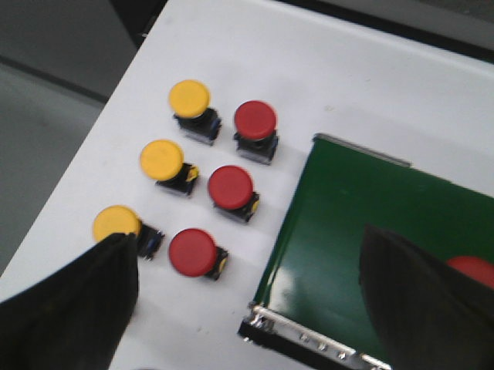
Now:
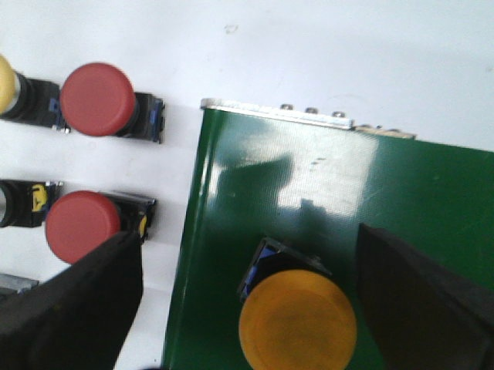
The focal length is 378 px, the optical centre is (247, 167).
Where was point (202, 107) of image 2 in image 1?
[314, 138]
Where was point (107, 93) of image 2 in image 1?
[263, 116]
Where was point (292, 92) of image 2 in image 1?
hidden
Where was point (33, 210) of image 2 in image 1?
[187, 180]
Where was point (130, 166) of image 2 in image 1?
hidden
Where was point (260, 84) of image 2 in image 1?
hidden
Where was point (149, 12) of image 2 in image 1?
[280, 87]
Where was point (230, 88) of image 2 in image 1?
hidden
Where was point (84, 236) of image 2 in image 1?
[229, 191]
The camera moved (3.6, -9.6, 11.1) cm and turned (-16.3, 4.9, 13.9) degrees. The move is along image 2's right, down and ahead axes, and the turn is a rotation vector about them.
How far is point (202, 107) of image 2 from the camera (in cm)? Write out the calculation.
In image 1: (314, 138)
Lens distortion: small
Corrected for the turn = (314, 138) rotated by (16.3, -4.9, -13.9) degrees = (262, 14)
Disparity in y = 14 − 107 = -93 px
Pixels from centre = 14 − 167 = -153 px
Depth = (focal length × move down − pixels from centre × move ahead) / disparity = (378 × (-9.6) − (-153) × 11.1) / (-93) = (-3628.8 − (-1698.3)) / (-93) = -1930.5 / (-93) = 20.8 cm
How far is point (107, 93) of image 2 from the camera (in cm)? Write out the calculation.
In image 1: (263, 116)
Lens distortion: small
Corrected for the turn = (263, 116) rotated by (16.3, -4.9, -13.9) degrees = (203, 1)
Disparity in x = 203 − 107 = 96 px
Pixels from centre = 203 − 247 = -44 px
Depth = (focal length × move right − pixels from centre × move ahead) / disparity = (378 × 3.6 − (-44) × 11.1) / 96 = (1360.8 − (-488.4)) / 96 = 1849.2 / 96 = 19.3 cm
